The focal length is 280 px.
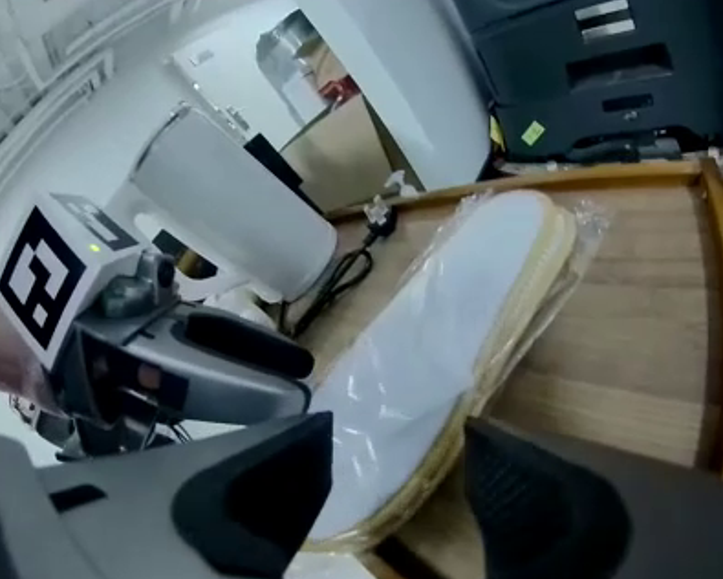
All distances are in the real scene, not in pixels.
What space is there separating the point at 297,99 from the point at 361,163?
2.597 ft

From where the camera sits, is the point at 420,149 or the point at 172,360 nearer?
the point at 172,360

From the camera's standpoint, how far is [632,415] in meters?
0.081

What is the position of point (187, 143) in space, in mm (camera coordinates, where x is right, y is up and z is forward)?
(-193, 156, 263)

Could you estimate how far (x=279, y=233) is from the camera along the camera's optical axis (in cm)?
34.3

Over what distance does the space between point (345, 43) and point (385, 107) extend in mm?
166

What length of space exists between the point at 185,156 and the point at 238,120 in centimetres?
321.9

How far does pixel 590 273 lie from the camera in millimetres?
128

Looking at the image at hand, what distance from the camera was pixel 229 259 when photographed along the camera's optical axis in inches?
13.15

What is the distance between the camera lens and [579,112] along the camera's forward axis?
1.323 ft

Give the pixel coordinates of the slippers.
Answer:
(434, 352)

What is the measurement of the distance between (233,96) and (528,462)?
3672 mm

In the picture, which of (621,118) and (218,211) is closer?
(218,211)

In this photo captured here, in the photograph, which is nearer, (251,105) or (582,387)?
(582,387)

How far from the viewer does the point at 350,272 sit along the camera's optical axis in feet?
1.024

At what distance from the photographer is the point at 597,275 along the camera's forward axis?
0.409 feet

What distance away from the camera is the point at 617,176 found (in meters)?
0.134

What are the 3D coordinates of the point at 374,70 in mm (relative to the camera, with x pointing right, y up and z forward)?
(14, 466, 500)
